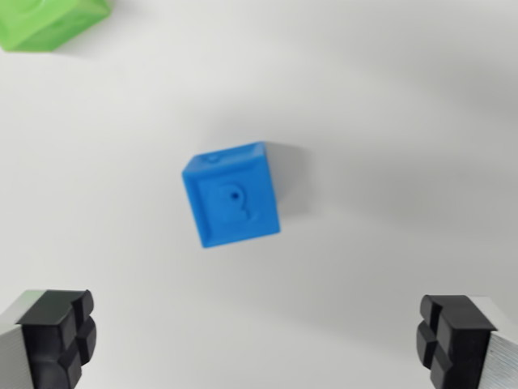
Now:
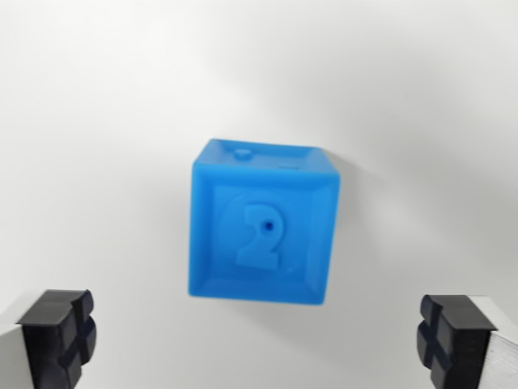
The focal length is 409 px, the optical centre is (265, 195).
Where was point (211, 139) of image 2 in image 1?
[194, 155]
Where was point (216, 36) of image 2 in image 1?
[179, 94]
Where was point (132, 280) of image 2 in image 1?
[173, 257]
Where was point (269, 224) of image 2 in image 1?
[236, 195]
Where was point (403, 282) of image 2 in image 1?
[344, 211]
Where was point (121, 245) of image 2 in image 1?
[160, 236]
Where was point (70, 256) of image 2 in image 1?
[131, 252]
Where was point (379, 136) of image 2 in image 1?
[296, 123]
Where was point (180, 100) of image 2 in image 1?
[169, 138]
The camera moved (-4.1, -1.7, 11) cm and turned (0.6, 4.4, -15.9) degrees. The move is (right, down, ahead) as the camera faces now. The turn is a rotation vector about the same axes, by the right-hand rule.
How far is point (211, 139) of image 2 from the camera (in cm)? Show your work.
Match in image 1: (194, 155)
Lens distortion: small
Without the rotation = (194, 155) rotated by (-0.6, -4.4, 15.9) degrees = (175, 136)
Disparity in x = 175 − 211 = -36 px
Pixels from centre = 175 − 265 = -90 px
Depth = (focal length × move right − pixels from centre × move ahead) ÷ disparity = (409 × (-4.1) − (-90) × 11) ÷ (-36) = (-1676.9 − (-990)) ÷ (-36) = -686.9 ÷ (-36) = 19.1 cm
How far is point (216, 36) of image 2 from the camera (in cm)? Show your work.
Match in image 1: (179, 94)
Lens distortion: small
Without the rotation = (179, 94) rotated by (-0.6, -4.4, 15.9) degrees = (177, 73)
Disparity in x = 177 − 216 = -39 px
Pixels from centre = 177 − 265 = -88 px
Depth = (focal length × move right − pixels from centre × move ahead) ÷ disparity = (409 × (-4.1) − (-88) × 11) ÷ (-39) = (-1676.9 − (-968)) ÷ (-39) = -708.9 ÷ (-39) = 18.2 cm
